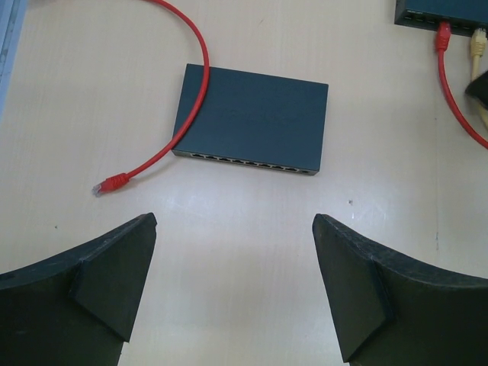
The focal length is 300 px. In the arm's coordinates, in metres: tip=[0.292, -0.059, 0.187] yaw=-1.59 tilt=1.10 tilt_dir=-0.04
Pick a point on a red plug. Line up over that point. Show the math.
Red plug: at (443, 37)
Going straight down, the gripper lands at: (236, 237)
Offset right in the image ~ 0.245 m
Offset up in the image ~ 0.228 m
Image right, in the arm's axes = (cos(yaw), sin(yaw)) = (cos(-1.59), sin(-1.59)) = (-0.019, -1.000)
Image up, in the arm's axes = (-sin(yaw), cos(yaw)) = (1.000, -0.019)
Move = offset right * image right + offset up * image up = 0.245 * (-0.019, -1.000) + 0.228 * (1.000, -0.019) = (0.223, -0.249) m
New position = tip + move = (0.292, -0.059) + (0.223, -0.249) = (0.515, -0.308) m
Distance to move = sqrt(0.223**2 + (-0.249)**2) = 0.334 m
Already lined up (within 0.02 m)? 0.334 >= 0.02, so no
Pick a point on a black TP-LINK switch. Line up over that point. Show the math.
Black TP-LINK switch: at (258, 120)
Going straight down, the gripper lands at: (236, 237)
Offset right in the image ~ 0.024 m
Offset up in the image ~ 0.120 m
Image right, in the arm's axes = (cos(yaw), sin(yaw)) = (cos(-1.59), sin(-1.59)) = (-0.019, -1.000)
Image up, in the arm's axes = (-sin(yaw), cos(yaw)) = (1.000, -0.019)
Move = offset right * image right + offset up * image up = 0.024 * (-0.019, -1.000) + 0.120 * (1.000, -0.019) = (0.120, -0.026) m
New position = tip + move = (0.292, -0.059) + (0.120, -0.026) = (0.412, -0.085) m
Distance to move = sqrt(0.120**2 + (-0.026)**2) = 0.123 m
Already lined up (within 0.02 m)? 0.123 >= 0.02, so no
